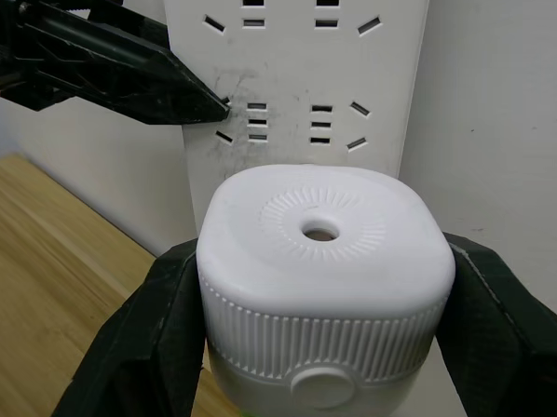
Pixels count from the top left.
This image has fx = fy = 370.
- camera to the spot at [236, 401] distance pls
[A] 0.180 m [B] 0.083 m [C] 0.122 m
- B
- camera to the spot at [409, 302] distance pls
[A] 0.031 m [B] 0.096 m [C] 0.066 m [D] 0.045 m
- C
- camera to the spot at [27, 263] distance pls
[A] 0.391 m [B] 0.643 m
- A
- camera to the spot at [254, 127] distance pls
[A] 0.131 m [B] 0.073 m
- A
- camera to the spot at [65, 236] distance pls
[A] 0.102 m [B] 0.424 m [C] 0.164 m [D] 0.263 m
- B
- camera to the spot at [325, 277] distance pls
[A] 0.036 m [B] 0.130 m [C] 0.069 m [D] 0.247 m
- C
